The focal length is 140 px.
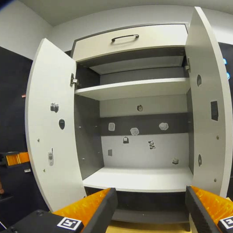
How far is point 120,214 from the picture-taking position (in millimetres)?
593

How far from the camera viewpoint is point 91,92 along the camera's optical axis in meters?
0.59

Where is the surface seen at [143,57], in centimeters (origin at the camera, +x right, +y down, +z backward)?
(10.0, -28.6, -54.5)

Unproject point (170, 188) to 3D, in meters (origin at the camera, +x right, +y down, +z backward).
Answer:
(0.197, 0.323, -0.457)

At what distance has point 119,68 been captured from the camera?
0.70m

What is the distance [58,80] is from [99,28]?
41.69 inches

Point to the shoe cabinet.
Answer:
[136,96]

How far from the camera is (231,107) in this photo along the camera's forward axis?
0.16m

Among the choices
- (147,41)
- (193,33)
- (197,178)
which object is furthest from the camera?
(147,41)

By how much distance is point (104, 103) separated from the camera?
81.8 cm

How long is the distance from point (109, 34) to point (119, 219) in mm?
1002

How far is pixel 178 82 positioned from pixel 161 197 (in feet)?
2.35

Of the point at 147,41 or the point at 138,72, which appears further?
the point at 138,72

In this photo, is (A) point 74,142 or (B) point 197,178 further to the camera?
(A) point 74,142

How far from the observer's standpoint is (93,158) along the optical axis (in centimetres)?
70.2

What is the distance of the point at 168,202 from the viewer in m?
0.62

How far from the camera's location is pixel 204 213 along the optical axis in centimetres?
6.6

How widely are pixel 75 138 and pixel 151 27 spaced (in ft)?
1.99
